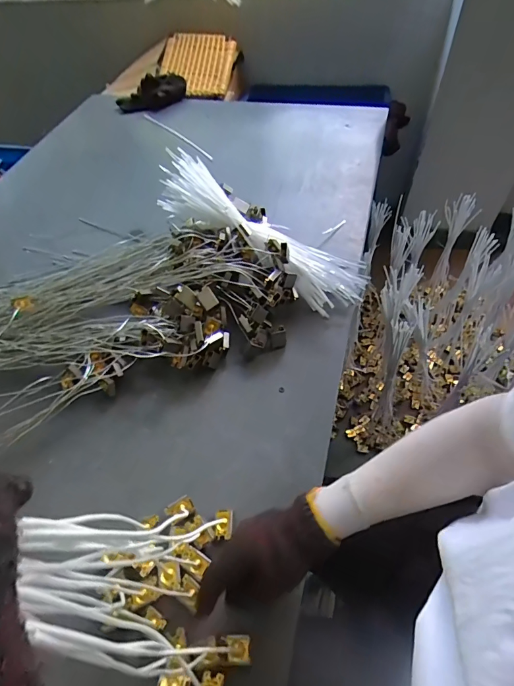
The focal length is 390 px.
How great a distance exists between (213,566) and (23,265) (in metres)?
0.758

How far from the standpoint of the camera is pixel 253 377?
2.177 ft

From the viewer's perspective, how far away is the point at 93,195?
1410 millimetres

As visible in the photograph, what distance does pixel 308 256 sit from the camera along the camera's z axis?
68.5cm

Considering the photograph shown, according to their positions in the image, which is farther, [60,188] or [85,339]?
[60,188]

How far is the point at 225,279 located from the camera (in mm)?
680

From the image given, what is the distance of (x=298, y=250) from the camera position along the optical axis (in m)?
0.683

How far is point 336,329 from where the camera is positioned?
725 mm

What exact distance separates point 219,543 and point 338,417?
3.148 ft

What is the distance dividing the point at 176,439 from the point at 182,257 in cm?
33.7

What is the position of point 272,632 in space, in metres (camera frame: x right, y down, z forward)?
(0.018, 0.334, 0.444)

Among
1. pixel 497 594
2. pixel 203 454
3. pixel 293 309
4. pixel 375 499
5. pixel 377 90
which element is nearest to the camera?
pixel 497 594

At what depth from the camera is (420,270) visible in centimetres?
107.8

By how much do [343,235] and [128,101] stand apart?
3.090ft

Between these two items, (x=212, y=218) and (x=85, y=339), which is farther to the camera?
(x=212, y=218)

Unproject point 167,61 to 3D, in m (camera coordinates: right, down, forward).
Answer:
(-0.323, -1.012, 1.385)

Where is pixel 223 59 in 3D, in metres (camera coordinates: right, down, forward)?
(-0.124, -1.032, 1.405)

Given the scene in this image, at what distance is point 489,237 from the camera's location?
1.114 metres

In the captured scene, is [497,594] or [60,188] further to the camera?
[60,188]

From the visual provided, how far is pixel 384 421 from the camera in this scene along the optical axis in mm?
1349

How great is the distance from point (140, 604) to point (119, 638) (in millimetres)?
41

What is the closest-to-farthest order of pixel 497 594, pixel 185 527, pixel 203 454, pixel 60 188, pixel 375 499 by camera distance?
1. pixel 497 594
2. pixel 375 499
3. pixel 185 527
4. pixel 203 454
5. pixel 60 188

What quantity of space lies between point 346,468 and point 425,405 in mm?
370
